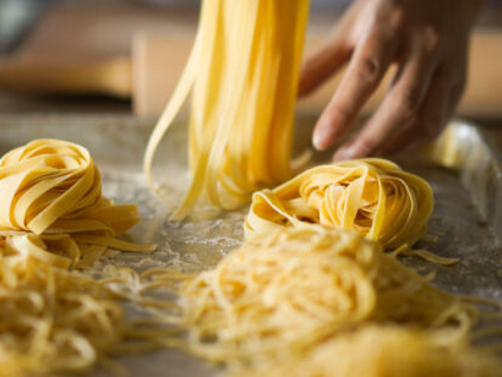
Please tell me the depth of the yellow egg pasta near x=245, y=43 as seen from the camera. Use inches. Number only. 33.2
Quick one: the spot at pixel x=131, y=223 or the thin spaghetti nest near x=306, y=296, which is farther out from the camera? spot at pixel x=131, y=223
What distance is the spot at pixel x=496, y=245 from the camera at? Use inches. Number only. 30.6
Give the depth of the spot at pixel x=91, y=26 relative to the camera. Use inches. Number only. 48.6
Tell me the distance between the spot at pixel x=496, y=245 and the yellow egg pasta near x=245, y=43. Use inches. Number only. 7.8
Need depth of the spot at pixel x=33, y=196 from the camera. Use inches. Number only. 29.9
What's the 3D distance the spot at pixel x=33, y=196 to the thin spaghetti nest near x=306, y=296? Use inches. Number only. 7.0
